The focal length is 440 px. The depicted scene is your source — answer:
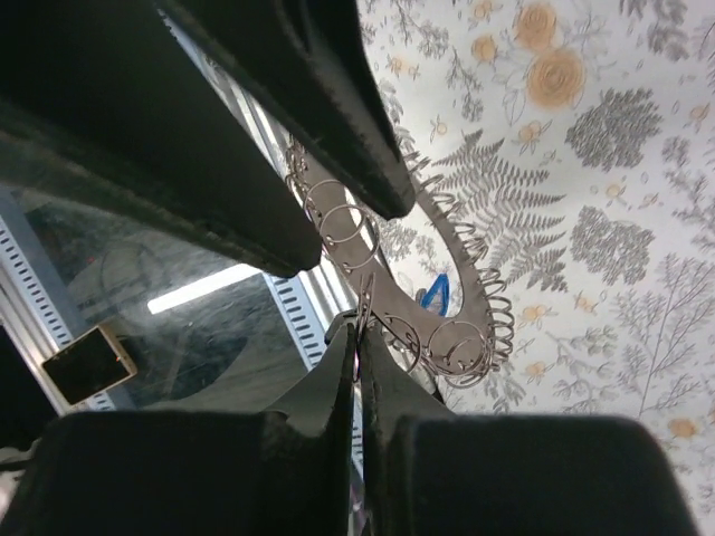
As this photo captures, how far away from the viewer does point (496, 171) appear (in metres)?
0.361

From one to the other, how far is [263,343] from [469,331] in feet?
1.206

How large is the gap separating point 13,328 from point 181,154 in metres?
0.745

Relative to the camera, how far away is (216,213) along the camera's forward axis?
7.7 centimetres

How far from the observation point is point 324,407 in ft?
0.250

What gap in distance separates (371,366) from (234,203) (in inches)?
1.84

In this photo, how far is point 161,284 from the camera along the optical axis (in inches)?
20.27

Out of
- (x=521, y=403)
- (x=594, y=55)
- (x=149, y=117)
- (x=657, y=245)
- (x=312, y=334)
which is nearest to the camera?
(x=149, y=117)

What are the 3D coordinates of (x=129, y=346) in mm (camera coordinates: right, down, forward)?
(-304, 96, 568)

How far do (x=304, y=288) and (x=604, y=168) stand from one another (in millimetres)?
292

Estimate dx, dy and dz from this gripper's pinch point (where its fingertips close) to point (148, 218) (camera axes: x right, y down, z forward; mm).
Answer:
(-34, -27, -78)

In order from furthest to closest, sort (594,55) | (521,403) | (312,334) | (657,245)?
(312,334) → (521,403) → (657,245) → (594,55)

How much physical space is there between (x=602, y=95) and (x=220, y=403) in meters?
0.520

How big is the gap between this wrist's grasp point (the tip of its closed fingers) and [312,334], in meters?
0.330

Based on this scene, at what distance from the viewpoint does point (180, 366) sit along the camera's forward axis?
0.553 metres

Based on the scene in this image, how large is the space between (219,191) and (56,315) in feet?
2.138

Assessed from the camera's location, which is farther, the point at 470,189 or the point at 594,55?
the point at 470,189

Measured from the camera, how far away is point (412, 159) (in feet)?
1.240

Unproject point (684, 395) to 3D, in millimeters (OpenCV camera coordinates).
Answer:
(280, 107, 375)

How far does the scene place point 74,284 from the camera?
1.846ft

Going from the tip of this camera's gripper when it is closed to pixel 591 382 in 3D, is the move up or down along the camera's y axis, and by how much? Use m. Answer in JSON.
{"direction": "down", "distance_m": 0.081}

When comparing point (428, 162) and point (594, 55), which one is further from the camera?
point (428, 162)

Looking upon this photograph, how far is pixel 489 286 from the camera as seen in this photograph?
0.394m

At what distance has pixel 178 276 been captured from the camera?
50.3 centimetres

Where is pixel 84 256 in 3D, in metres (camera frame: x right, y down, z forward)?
(-0.346, -0.021, 0.540)

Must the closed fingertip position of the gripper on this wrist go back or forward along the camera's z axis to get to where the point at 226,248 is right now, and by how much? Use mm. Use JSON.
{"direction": "back", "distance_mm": 68}
